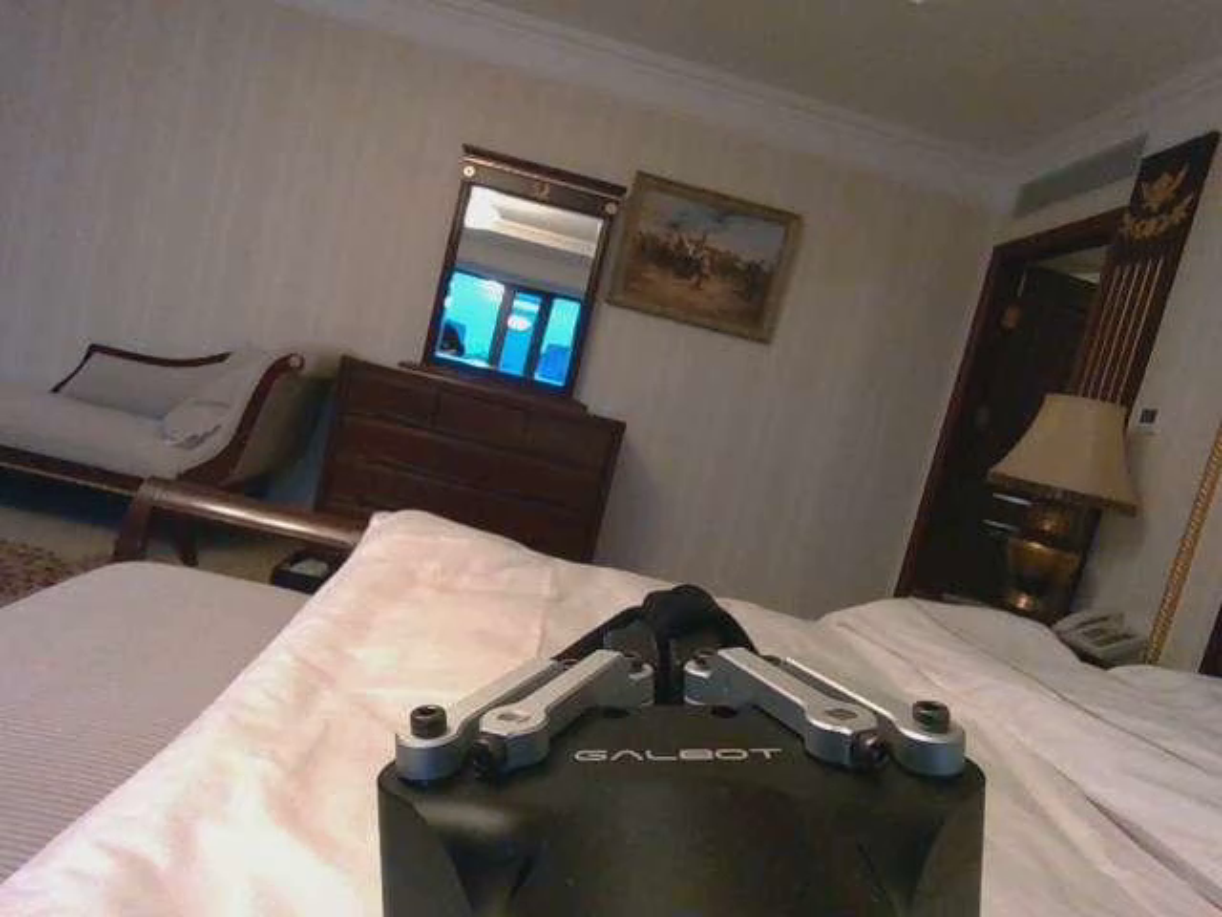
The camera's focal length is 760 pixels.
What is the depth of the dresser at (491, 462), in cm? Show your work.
Physical size: about 108.1 cm
Edges: (331, 431), (607, 485)
Size in pixels = sqrt((607 - 331)^2 + (485 - 431)^2) = 281 px
Distance from the camera = focal length * physical size / size in pixels = 760 * 108.1 / 281 = 292.4 cm
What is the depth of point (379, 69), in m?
3.160
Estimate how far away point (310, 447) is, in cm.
324.8
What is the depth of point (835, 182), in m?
3.390
